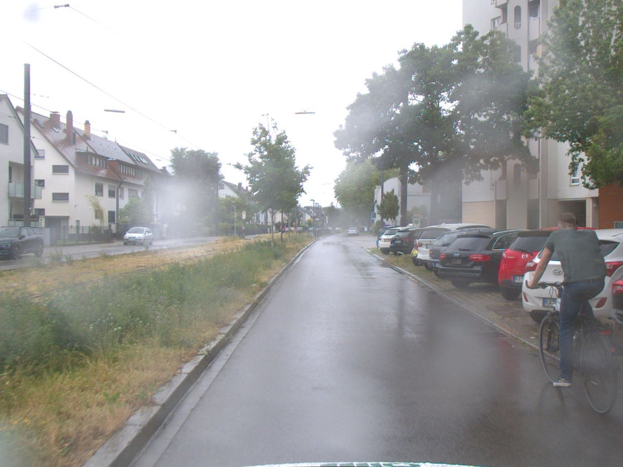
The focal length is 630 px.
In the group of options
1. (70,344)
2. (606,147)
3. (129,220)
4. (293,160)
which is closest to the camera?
(70,344)

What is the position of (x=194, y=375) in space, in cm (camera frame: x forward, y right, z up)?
(635, -116, -136)

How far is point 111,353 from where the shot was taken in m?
7.40

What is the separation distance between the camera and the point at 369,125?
2649cm

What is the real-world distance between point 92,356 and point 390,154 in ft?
78.8

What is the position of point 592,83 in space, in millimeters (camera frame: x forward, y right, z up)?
(21629, 9837, 5028)

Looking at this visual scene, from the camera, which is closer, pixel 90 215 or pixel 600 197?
pixel 600 197

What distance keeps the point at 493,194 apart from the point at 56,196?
4144 centimetres

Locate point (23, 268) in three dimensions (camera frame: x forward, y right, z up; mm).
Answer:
(22146, -9923, -1145)

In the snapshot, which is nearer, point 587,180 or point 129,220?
point 587,180

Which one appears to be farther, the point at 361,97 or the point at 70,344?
the point at 361,97

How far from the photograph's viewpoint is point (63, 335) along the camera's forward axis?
6.49 metres

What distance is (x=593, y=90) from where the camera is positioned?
20.3 m

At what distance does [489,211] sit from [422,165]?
19960 mm

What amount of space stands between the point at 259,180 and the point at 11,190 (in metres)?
28.7

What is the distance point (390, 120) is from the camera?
2621 centimetres

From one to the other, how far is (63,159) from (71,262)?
39.1 metres

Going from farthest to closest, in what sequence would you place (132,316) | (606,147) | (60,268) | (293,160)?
(293,160) > (60,268) > (606,147) > (132,316)

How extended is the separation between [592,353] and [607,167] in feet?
56.8

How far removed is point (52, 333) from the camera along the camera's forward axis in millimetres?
6466

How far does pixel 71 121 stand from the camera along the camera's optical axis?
67.2m

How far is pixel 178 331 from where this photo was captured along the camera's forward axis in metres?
7.80

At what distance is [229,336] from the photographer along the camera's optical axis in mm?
7469
